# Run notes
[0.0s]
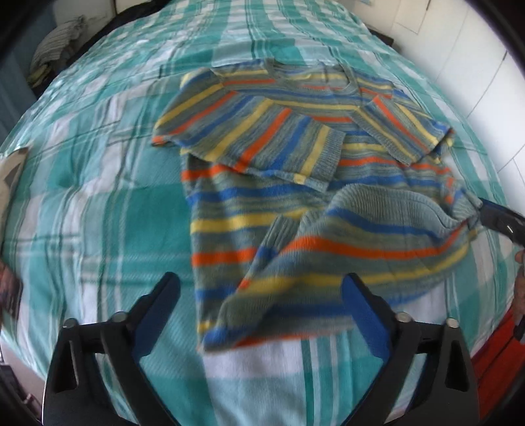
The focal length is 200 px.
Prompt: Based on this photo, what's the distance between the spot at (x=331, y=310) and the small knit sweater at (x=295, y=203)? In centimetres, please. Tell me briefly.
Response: About 8.1 cm, straight-line.

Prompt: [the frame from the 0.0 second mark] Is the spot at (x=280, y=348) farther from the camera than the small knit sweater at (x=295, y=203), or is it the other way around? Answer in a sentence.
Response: The small knit sweater at (x=295, y=203) lies farther out.

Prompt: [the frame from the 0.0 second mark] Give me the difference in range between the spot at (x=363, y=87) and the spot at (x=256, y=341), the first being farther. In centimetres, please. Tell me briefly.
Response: 12.3 cm more distance.

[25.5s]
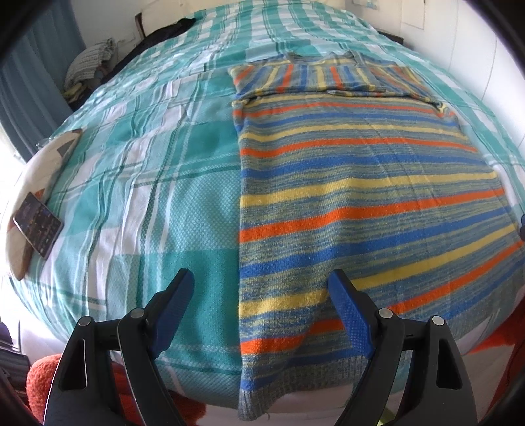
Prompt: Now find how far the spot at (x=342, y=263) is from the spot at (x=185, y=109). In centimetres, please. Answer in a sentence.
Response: It comes to 28.4 cm.

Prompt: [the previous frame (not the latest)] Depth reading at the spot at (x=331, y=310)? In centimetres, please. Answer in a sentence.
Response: It's about 11.6 cm away.

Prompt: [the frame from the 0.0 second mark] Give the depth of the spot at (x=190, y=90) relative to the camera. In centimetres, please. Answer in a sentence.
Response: I'd estimate 18.3 cm.

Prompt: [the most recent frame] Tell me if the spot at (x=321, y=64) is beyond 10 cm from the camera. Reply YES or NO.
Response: YES

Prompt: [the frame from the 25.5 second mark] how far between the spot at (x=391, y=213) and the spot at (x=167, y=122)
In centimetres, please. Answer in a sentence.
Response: The distance is about 28.9 cm.

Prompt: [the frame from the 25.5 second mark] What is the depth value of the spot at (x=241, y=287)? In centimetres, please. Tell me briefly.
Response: Estimated at 12.7 cm.

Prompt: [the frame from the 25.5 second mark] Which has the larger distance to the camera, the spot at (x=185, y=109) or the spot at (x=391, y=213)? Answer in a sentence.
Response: The spot at (x=185, y=109), it's more distant.

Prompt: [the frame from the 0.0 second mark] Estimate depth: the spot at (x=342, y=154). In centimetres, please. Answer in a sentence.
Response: It's roughly 17.3 cm from the lens.

